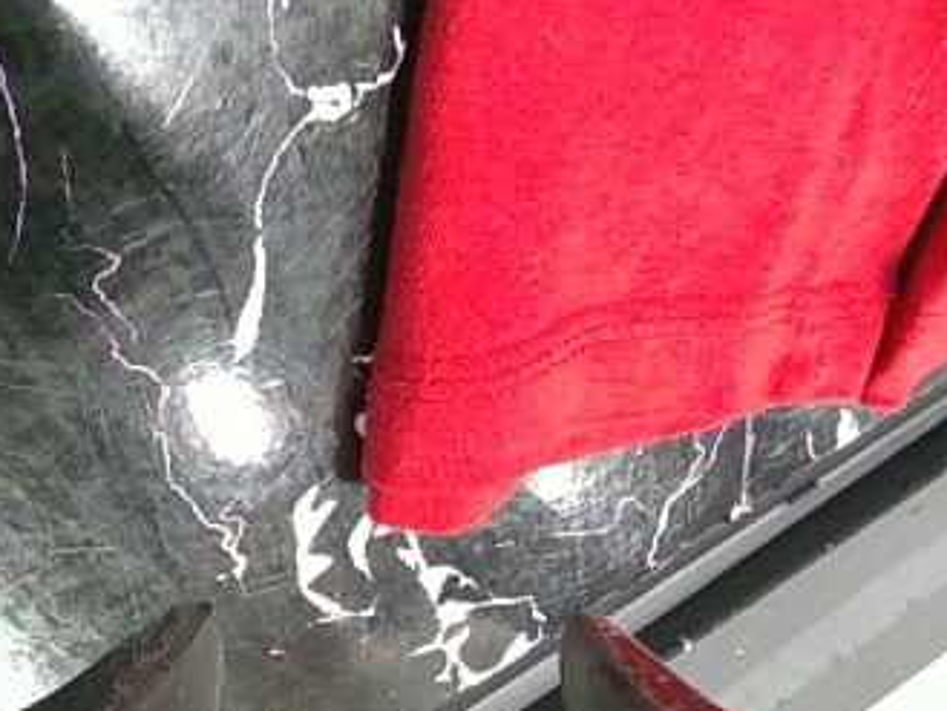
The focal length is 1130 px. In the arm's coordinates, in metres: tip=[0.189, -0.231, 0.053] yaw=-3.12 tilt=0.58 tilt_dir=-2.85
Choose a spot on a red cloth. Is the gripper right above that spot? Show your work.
Red cloth: pixel (818, 96)
Where the gripper would land: (243, 453)
Offset right in the picture ≈ 0.106 m
Offset up in the picture ≈ 0.040 m
Picture right, in the arm's axes = (cos(yaw), sin(yaw)) = (cos(-3.12), sin(-3.12)) = (-1.000, -0.022)
Picture up, in the arm's axes = (-sin(yaw), cos(yaw)) = (0.022, -1.000)
Move = offset right × picture right + offset up × picture up = 0.106 × (-1.000, -0.022) + 0.040 × (0.022, -1.000) = (-0.105, -0.042) m
Target = tip + move = (0.189, -0.231) + (-0.105, -0.042) = (0.084, -0.273) m
Length of the move = √((-0.105)² + (-0.042)²) = 0.113 m
Lined up (within 0.02 m)? 0.113 ≥ 0.02, so no
